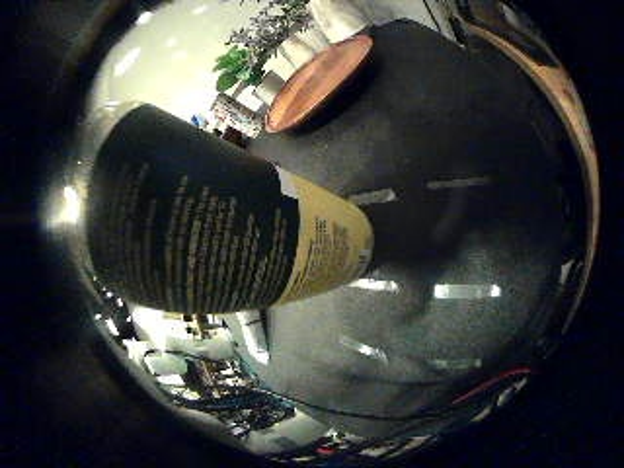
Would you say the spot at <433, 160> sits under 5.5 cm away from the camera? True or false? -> false
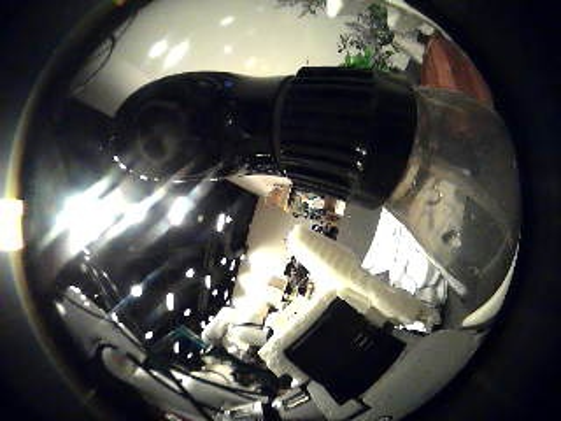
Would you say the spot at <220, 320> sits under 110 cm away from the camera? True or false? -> true
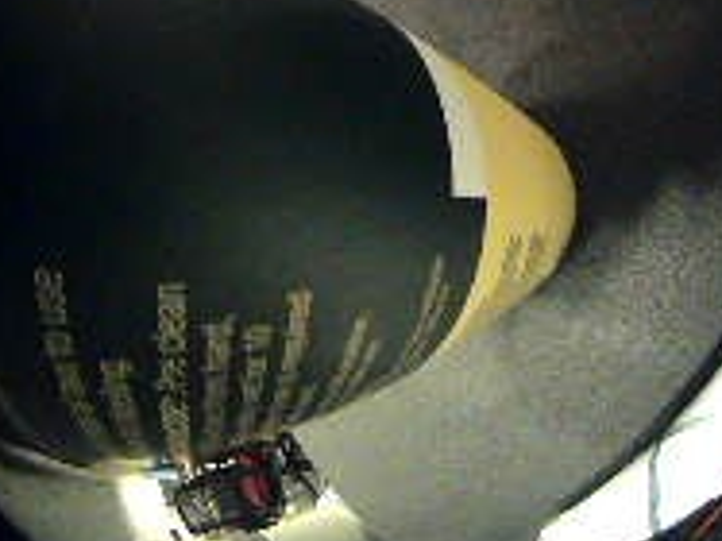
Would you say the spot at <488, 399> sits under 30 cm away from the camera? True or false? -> true
